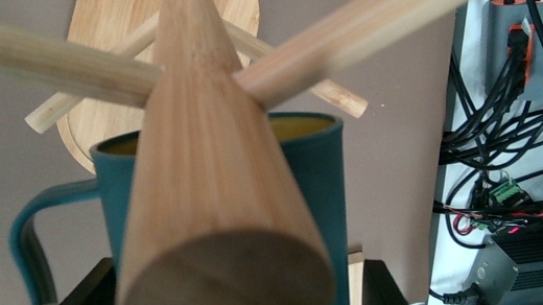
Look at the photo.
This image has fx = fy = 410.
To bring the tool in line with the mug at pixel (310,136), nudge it right.
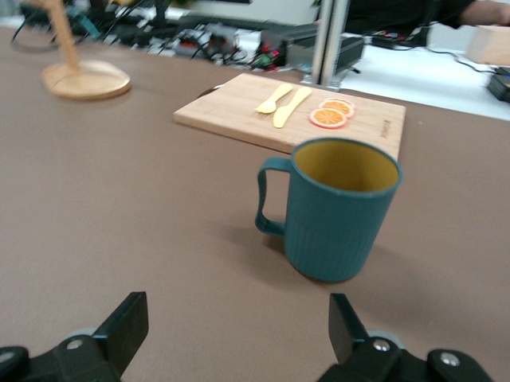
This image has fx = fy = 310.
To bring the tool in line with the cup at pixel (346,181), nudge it right.
